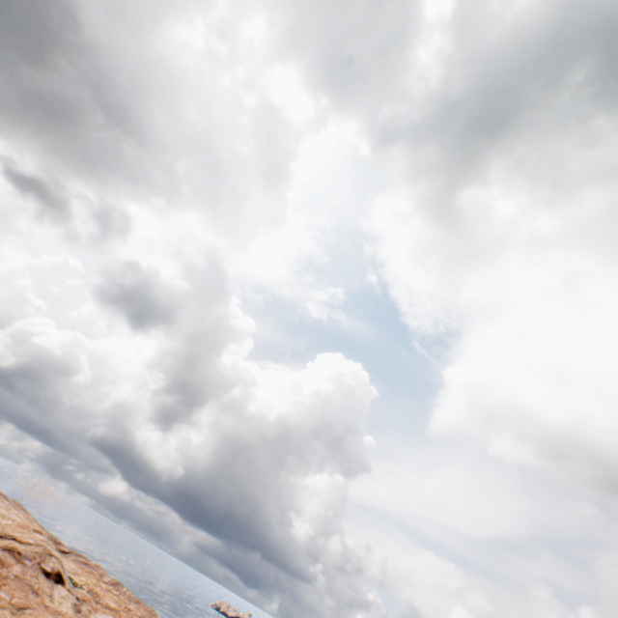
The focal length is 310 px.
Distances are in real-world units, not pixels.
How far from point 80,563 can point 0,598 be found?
31289 millimetres

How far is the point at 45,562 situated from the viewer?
28.6 meters

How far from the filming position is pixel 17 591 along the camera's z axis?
24297mm

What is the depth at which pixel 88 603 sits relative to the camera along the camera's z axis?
3812cm

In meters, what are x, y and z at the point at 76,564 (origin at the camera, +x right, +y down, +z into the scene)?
(-34.10, 37.51, 45.38)

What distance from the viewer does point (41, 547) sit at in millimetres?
29438

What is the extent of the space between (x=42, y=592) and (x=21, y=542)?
5.12 m

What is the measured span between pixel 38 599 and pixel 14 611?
2.99 meters

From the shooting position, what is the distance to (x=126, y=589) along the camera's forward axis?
4797 cm

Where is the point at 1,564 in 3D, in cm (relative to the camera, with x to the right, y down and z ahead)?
(-2473, 2053, 2484)

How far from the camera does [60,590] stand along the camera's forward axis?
28.1 m

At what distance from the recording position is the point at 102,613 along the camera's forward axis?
38.1 metres

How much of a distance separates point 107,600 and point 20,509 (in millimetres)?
18613

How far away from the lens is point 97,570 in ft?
155

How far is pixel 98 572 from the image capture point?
4712 cm

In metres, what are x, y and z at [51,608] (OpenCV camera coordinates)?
(-21.16, 24.65, 25.41)
